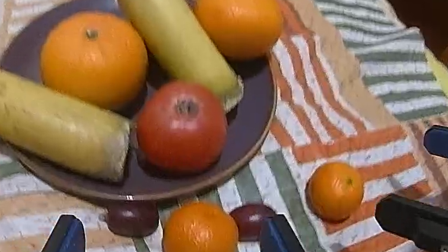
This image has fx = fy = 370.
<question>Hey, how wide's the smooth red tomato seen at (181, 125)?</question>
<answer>4.8 cm.</answer>
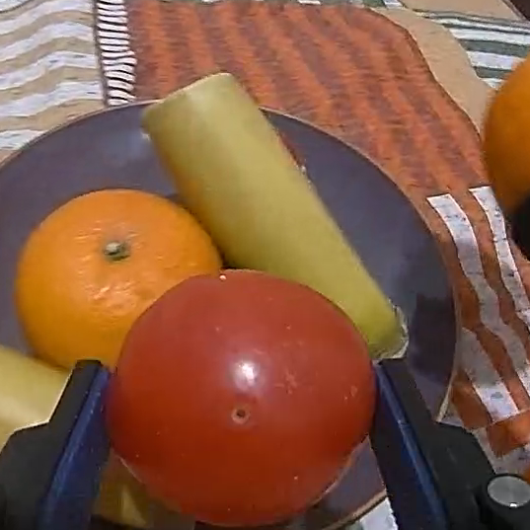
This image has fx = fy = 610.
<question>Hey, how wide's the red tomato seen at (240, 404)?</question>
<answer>4.4 cm.</answer>
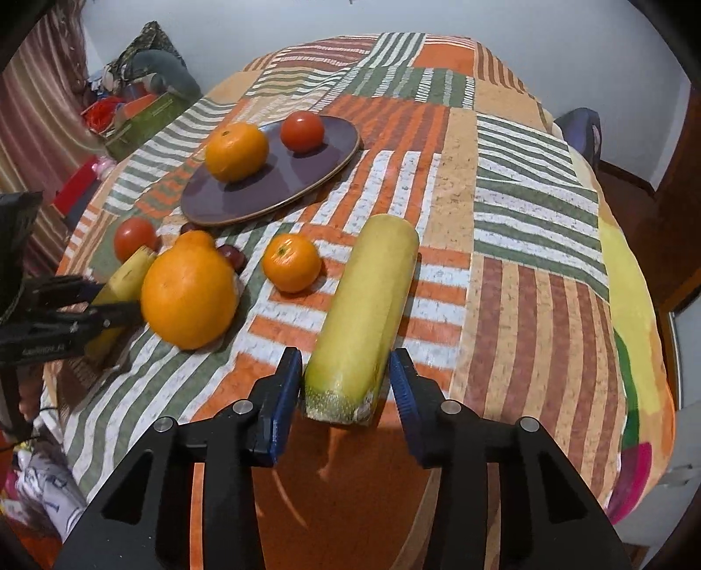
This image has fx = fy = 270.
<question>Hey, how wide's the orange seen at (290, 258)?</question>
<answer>3.2 cm.</answer>
